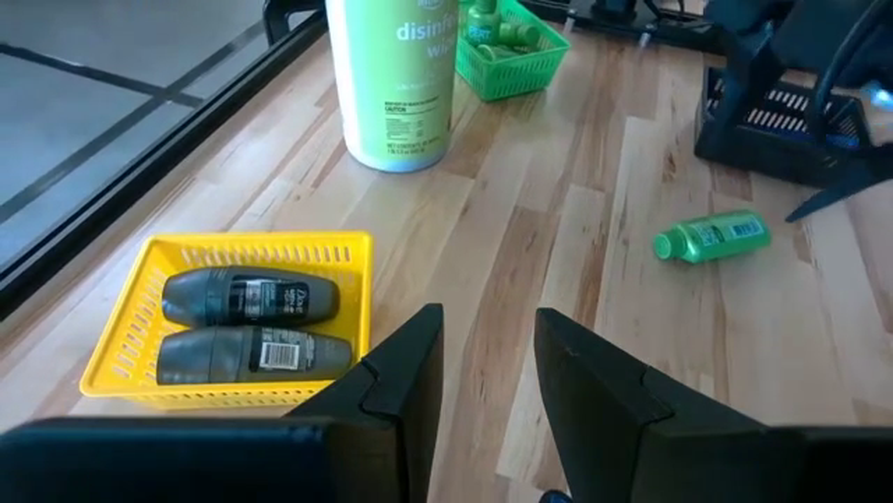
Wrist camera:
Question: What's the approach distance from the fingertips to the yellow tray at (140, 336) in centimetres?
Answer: 14.8 centimetres

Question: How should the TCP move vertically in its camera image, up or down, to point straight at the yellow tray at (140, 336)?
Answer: down

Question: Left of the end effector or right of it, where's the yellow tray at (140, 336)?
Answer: left

